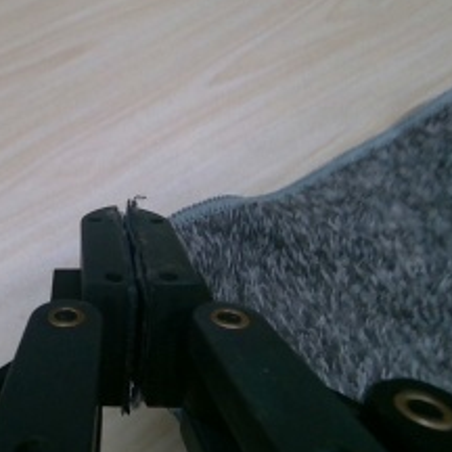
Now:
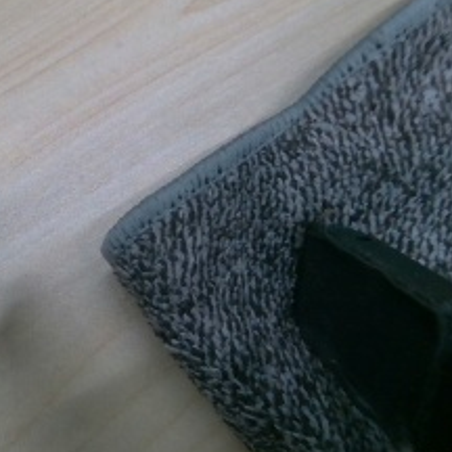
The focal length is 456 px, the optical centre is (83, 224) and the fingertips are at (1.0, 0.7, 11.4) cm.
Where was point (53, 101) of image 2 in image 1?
[132, 134]
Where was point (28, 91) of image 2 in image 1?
[115, 128]
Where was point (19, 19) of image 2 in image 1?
[105, 86]
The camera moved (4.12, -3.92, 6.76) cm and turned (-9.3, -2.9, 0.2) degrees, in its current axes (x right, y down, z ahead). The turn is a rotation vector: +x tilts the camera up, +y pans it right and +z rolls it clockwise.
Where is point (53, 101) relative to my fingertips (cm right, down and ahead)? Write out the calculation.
Match in image 1: (132, 134)
Lens distortion: small
Corrected for the turn = (132, 134) rotated by (9.3, 2.9, -0.2) degrees = (158, 53)
Shift in x = 158 - 53 = 105 px
Pixels from centre = 158 - 83 = 75 px
Depth = (focal length × move right - pixels from centre × move ahead) / shift = (456 × 4.12 - 75 × 6.76) / 105 = (1878.72 - 507) / 105 = 1371.72 / 105 = 13.1 cm
Right of the camera = (x - centre x) × depth / focal length = (53 - 83) × 13.1 / 456 = -0.9 cm
Down from the camera = (y - centre y) × depth / focal length = (101 - 224) × 13.1 / 456 = -3.5 cm
From the fingertips = (right, down, depth) - fingertips = (-0.9, -3.5, 13.1) - (1.0, 0.7, 11.4) = (-1.9, -4.2, 1.7) cm
Would closing now pinch that exact spot? no
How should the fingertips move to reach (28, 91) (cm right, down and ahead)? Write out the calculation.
Match in image 1: (115, 128)
Lens distortion: small
Corrected for the turn = (115, 128) rotated by (9.3, 2.9, -0.2) degrees = (140, 46)
Shift in x = 140 - 28 = 112 px
Pixels from centre = 140 - 83 = 57 px
Depth = (focal length × move right - pixels from centre × move ahead) / shift = (456 × 4.12 - 57 × 6.76) / 112 = (1878.72 - 385.32) / 112 = 1493.4 / 112 = 13.3 cm
Right of the camera = (x - centre x) × depth / focal length = (28 - 83) × 13.3 / 456 = -1.6 cm
Down from the camera = (y - centre y) × depth / focal length = (91 - 224) × 13.3 / 456 = -3.9 cm
From the fingertips = (right, down, depth) - fingertips = (-1.6, -3.9, 13.3) - (1.0, 0.7, 11.4) = (-2.6, -4.6, 1.9) cm
Would closing now pinch that exact spot? no
